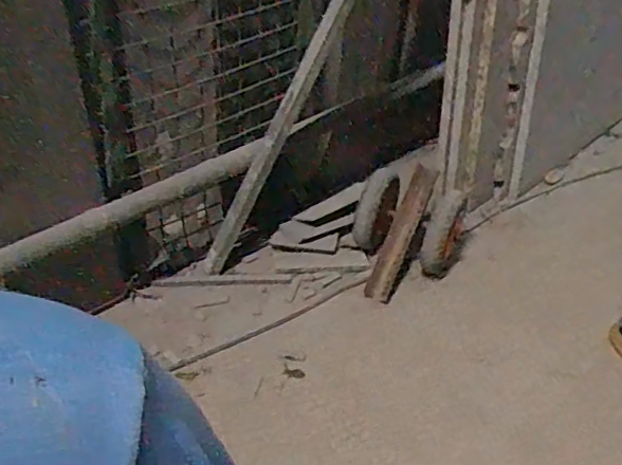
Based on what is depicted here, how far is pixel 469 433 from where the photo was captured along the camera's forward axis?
3.598 ft

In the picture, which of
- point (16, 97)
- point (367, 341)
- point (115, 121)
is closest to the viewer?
point (16, 97)

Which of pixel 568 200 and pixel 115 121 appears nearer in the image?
pixel 115 121

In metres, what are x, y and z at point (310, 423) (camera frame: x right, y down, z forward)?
(-0.001, 0.342, 1.086)

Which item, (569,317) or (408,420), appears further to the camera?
(569,317)

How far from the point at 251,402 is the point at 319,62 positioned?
0.694 meters

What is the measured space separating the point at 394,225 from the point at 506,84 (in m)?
0.471

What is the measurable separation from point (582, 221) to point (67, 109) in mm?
1319

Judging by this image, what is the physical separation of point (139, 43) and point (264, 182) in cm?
45.0

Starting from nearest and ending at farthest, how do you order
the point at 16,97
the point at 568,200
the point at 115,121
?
the point at 16,97
the point at 115,121
the point at 568,200

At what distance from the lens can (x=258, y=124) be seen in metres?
1.326

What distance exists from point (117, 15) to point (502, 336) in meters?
0.953

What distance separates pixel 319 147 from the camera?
59.43 inches

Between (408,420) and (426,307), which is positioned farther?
(426,307)

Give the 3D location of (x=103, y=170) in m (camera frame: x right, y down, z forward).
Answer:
(-0.382, -0.114, 1.112)

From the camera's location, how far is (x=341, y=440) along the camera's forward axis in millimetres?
1066

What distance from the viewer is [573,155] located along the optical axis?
190.7 cm

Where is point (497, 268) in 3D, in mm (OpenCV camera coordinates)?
(445, 87, 1445)

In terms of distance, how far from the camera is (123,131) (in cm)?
108.2

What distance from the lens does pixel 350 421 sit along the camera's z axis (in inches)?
43.28

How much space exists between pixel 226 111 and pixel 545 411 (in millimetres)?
859

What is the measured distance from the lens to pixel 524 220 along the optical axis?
1621mm

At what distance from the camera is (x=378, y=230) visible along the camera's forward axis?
142.9cm
